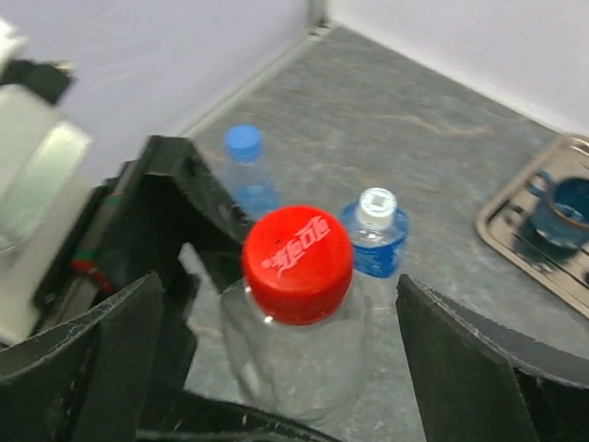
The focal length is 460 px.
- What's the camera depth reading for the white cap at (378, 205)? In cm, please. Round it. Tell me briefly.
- Close to 39 centimetres.
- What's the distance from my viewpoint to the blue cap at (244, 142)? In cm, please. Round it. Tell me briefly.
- Around 42 centimetres.
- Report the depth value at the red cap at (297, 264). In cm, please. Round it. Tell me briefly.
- Around 12 centimetres.
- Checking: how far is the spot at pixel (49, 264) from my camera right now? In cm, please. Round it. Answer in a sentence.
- The depth is 15 centimetres.
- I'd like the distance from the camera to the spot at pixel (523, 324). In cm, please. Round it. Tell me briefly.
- About 54 centimetres.
